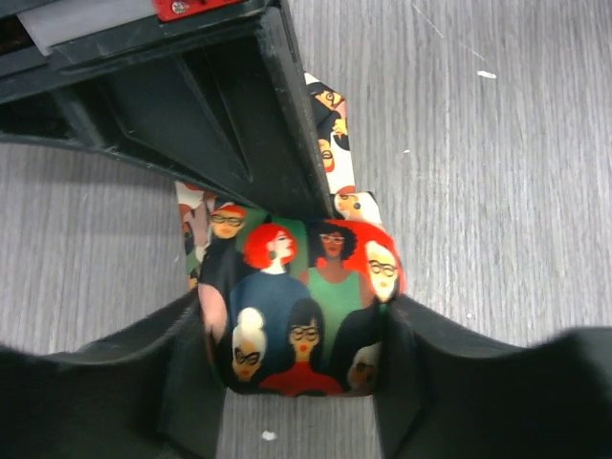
Robot, is the fabric @ column 296, row 292 under 9 centimeters from your finger tips? -> Yes
